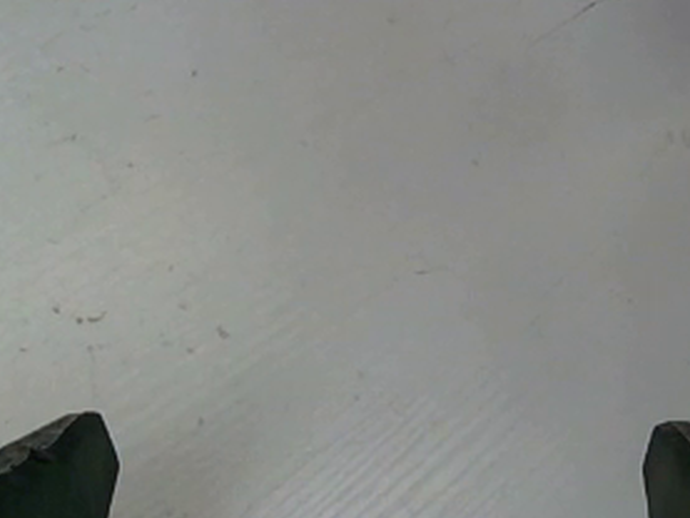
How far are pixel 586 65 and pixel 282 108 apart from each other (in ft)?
0.358

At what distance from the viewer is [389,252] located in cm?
28.1

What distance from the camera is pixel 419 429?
269mm

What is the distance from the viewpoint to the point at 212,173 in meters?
0.268

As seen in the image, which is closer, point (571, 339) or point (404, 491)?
point (404, 491)

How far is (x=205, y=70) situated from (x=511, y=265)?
0.344 feet

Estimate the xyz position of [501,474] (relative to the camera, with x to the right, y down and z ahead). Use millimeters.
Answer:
(45, 62, 274)

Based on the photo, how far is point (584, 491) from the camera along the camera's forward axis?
28.2 cm

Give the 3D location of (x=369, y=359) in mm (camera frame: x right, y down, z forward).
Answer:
(7, 28, 269)

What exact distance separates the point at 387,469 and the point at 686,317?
0.386 ft

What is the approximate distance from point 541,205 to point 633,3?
0.089m

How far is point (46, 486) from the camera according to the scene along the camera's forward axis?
12.7 cm

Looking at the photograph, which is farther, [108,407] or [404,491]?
[404,491]

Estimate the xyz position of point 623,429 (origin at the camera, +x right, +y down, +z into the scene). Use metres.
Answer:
(0.086, 0.052, 0.292)

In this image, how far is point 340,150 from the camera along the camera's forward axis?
0.931 feet

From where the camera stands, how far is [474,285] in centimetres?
28.7

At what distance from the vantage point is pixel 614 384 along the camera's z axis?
295mm

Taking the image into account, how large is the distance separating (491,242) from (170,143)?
0.320 ft

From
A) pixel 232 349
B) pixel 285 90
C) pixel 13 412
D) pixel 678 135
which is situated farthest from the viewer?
pixel 678 135

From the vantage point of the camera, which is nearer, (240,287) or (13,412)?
(13,412)

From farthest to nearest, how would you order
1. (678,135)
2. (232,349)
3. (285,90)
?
(678,135)
(285,90)
(232,349)

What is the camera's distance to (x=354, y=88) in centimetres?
29.1

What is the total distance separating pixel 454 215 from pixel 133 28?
104 millimetres
